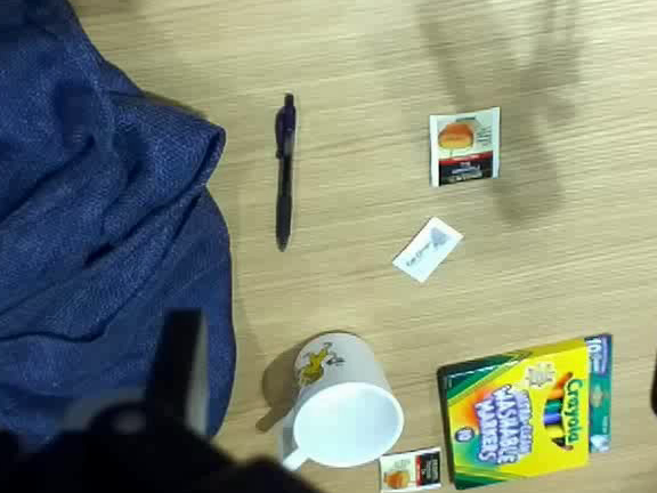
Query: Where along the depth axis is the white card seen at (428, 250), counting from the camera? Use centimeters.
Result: about 75.2 cm
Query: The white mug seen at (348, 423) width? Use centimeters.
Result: about 9.1 cm
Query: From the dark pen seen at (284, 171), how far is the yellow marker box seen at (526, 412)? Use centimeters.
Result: about 38.9 cm
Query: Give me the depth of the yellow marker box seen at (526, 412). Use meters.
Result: about 0.868 m
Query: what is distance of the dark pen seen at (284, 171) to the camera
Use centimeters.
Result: about 68.8 cm
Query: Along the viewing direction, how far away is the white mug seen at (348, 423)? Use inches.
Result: about 29.3 in
